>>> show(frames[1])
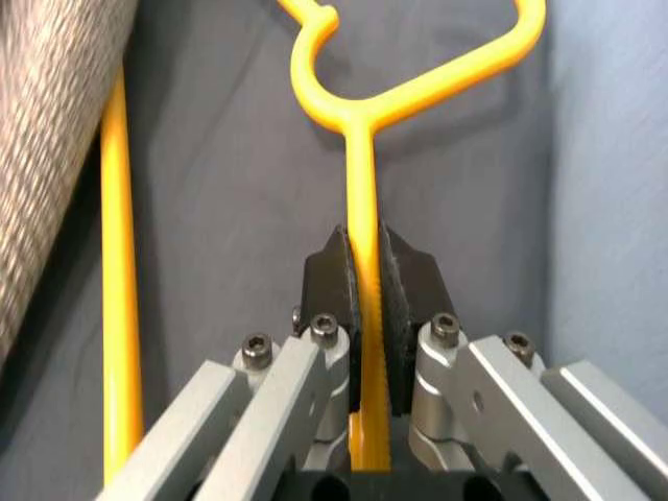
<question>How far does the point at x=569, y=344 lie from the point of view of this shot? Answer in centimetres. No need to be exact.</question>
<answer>13</answer>
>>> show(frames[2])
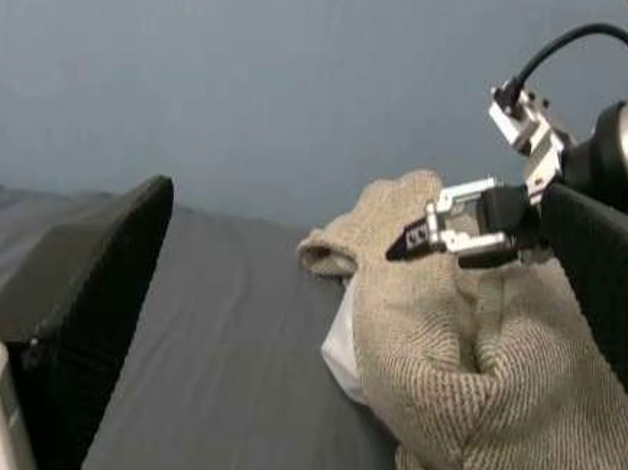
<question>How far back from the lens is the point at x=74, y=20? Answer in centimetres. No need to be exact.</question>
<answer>84</answer>
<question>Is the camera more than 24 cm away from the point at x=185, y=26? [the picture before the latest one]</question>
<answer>no</answer>
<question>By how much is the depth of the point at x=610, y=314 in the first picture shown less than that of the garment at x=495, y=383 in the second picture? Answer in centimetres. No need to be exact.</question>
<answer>21</answer>
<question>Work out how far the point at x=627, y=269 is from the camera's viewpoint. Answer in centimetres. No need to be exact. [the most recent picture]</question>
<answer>10</answer>
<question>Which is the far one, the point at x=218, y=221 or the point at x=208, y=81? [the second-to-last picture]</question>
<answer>point at x=208, y=81</answer>
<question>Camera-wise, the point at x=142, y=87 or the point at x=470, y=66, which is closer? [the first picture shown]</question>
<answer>point at x=470, y=66</answer>
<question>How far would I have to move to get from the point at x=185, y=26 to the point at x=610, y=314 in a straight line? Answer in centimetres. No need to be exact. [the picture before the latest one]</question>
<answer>22</answer>
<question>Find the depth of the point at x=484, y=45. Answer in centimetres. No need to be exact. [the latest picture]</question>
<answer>73</answer>
